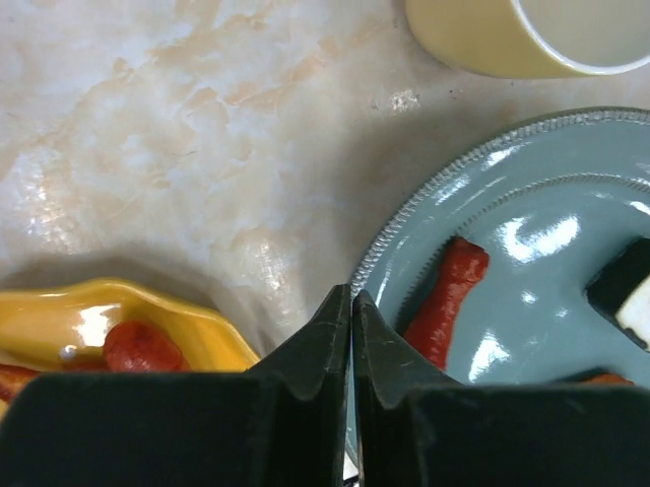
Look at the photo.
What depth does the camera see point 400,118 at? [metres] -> ~0.226 metres
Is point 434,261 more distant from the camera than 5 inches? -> yep
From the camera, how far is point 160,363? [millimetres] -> ~205 millimetres
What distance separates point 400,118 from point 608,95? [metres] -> ~0.129 metres
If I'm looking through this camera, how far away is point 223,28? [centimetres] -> ~19.9 centimetres
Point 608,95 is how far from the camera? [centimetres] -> ~24.5 centimetres
